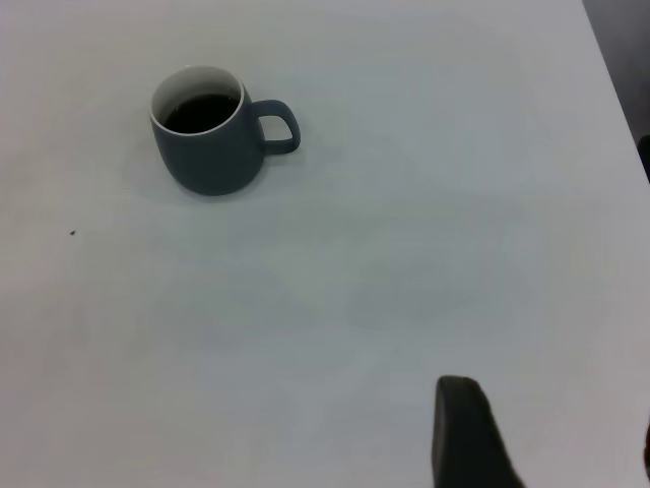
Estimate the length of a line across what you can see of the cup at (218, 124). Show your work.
Physical size ≈ 11.3 cm
Edge pixels: (180, 71), (255, 176)
Apparent size = √((255 - 180)² + (176 - 71)²) = 129 px
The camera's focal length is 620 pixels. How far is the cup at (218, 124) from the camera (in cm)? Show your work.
Depth = focal length · physical size / apparent size = 620 · 11.3 / 129 = 54.3 cm
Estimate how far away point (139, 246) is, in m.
0.548
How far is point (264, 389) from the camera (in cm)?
48.2
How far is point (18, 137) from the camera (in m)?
0.611
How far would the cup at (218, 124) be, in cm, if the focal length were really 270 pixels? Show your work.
Depth = focal length · physical size / apparent size = 270 · 11.3 / 129 = 23.7 cm
